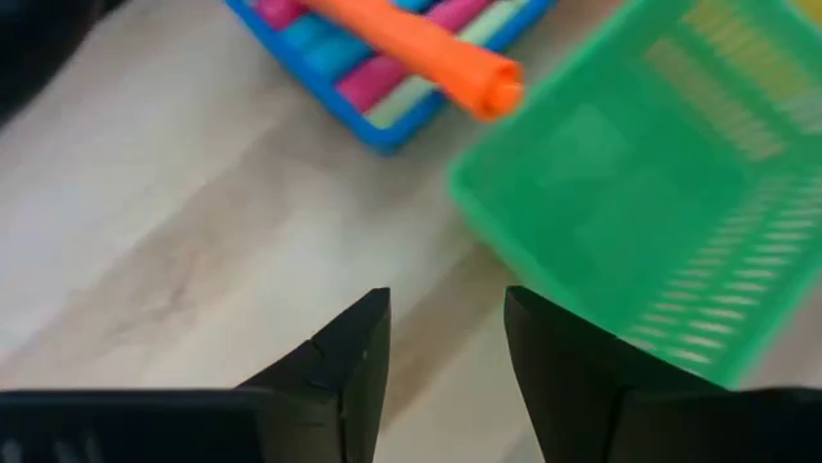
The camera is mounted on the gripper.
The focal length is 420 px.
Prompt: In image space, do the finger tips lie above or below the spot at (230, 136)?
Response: below

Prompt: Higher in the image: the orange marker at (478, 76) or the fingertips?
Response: the orange marker at (478, 76)

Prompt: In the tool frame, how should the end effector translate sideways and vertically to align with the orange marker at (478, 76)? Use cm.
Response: right 0.8 and up 5.7

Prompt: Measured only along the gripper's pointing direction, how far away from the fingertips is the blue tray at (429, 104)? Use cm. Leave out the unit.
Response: 6.7

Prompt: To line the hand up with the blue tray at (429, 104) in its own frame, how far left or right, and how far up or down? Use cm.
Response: left 0.4 and up 4.8

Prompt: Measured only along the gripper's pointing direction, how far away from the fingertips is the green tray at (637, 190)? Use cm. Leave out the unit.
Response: 10.0

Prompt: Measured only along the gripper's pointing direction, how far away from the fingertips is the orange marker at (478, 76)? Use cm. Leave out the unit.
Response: 3.2

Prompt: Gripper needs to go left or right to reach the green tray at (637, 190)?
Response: right

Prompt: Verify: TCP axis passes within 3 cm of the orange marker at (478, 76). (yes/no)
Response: no

